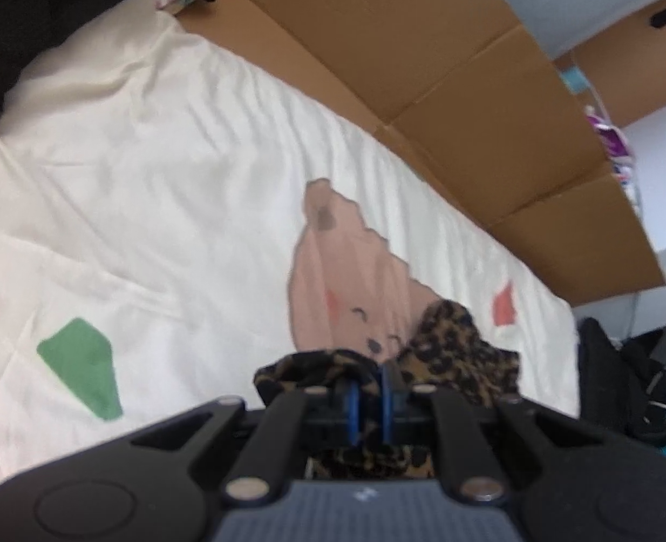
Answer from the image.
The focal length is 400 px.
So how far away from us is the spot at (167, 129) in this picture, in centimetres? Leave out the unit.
25.8
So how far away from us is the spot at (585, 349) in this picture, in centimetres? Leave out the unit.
57.6
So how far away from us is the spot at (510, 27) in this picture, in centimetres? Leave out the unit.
37.4
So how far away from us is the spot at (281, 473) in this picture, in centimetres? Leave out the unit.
6.4
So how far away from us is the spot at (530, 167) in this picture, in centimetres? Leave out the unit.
49.1
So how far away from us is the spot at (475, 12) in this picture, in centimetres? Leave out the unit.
37.5
